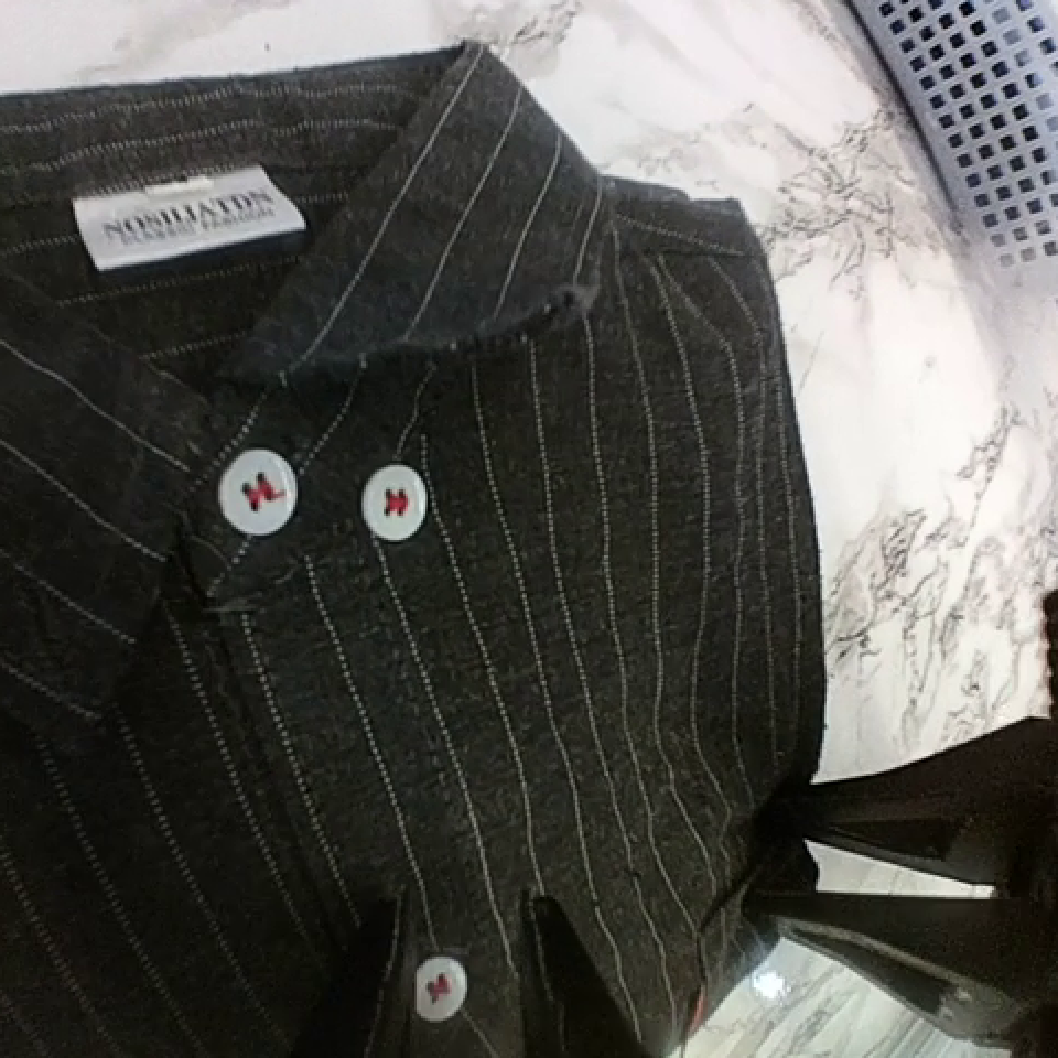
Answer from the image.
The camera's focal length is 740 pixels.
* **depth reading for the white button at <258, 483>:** 0.103m
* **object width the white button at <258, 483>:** 0.012m
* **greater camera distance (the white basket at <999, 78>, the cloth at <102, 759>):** The white basket
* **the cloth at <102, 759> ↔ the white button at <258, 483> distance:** 0.045m
